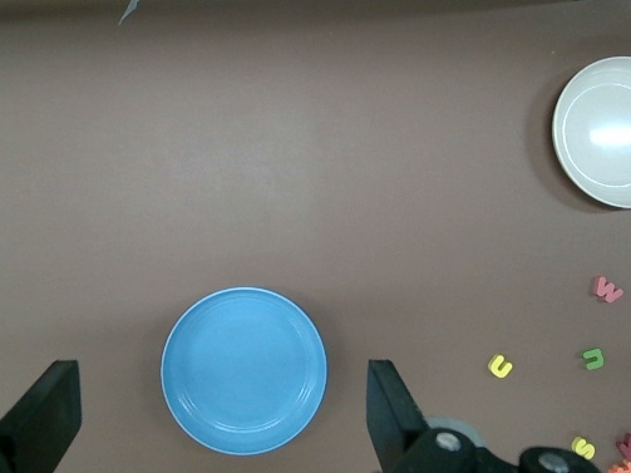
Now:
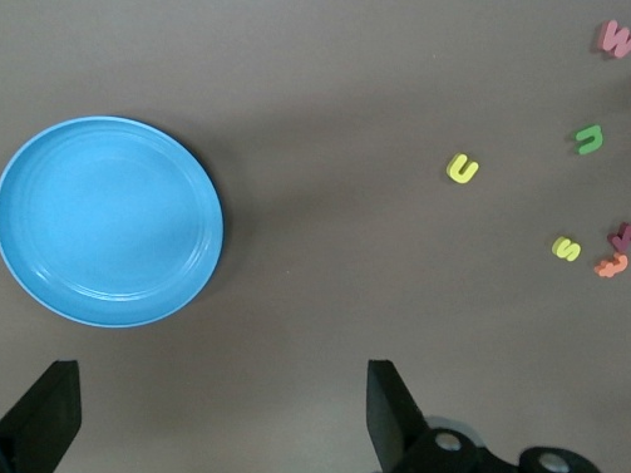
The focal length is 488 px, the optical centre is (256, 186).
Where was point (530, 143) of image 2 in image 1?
[549, 355]
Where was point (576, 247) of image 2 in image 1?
[591, 448]
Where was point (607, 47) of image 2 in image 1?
[600, 293]
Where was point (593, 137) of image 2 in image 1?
[596, 357]
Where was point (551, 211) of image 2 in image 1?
[569, 412]
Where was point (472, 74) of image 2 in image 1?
[507, 298]
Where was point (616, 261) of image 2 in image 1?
[625, 467]
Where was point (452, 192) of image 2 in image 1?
[493, 384]
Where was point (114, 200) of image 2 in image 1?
[249, 349]
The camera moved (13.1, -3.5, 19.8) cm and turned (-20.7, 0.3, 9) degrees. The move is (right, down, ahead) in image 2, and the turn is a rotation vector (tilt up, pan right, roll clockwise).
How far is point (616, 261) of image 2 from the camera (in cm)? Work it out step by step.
Match in image 1: (625, 467)
Lens distortion: small
Corrected for the turn = (625, 467) rotated by (20.7, -0.3, -9) degrees = (605, 214)
Disparity in y = 214 − 261 = -47 px
Pixels from centre = 214 − 186 = 28 px
Depth = (focal length × move down − pixels from centre × move ahead) ÷ disparity = (488 × (-3.5) − 28 × 19.8) ÷ (-47) = (-1708 − 554.4) ÷ (-47) = -2262.4 ÷ (-47) = 48.1 cm
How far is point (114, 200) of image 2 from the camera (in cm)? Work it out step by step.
Match in image 1: (249, 349)
Lens distortion: small
Corrected for the turn = (249, 349) rotated by (20.7, -0.3, -9) degrees = (258, 167)
Disparity in x = 258 − 114 = 144 px
Pixels from centre = 258 − 256 = 2 px
Depth = (focal length × move right − pixels from centre × move ahead) ÷ disparity = (488 × 13.1 − 2 × 19.8) ÷ 144 = (6392.8 − 39.6) ÷ 144 = 6353.2 ÷ 144 = 44.1 cm
